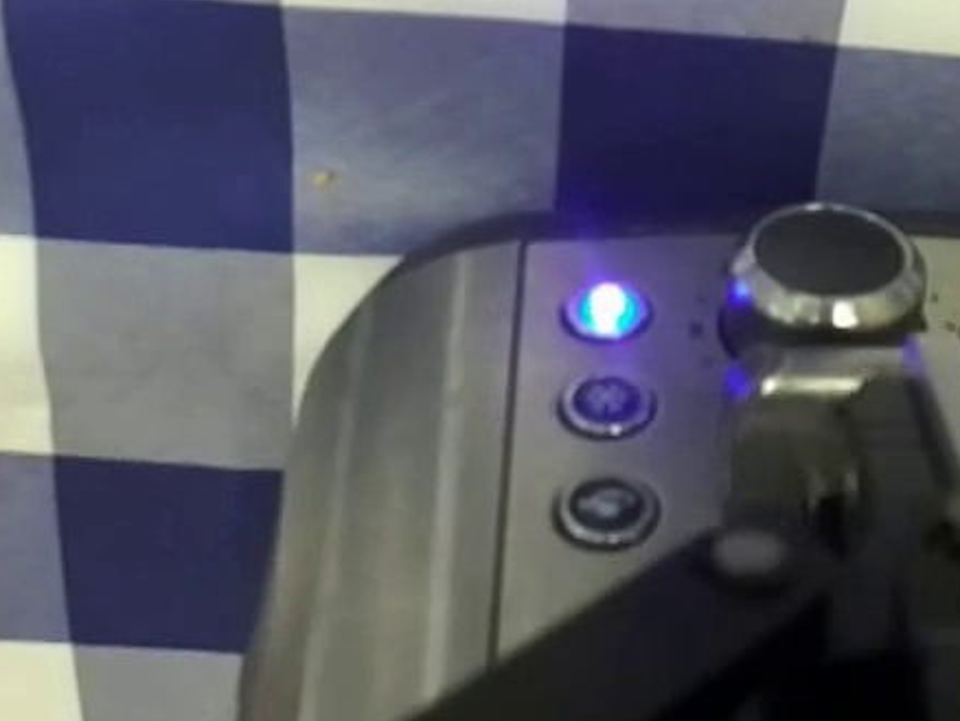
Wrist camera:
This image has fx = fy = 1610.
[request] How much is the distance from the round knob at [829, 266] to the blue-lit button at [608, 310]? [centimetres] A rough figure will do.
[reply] Roughly 3 cm in a straight line.
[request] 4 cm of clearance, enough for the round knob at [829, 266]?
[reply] yes
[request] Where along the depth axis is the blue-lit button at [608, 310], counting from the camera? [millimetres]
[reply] About 215 mm from the camera.
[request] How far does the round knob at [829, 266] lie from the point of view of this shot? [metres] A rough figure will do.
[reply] 0.20 m or so.
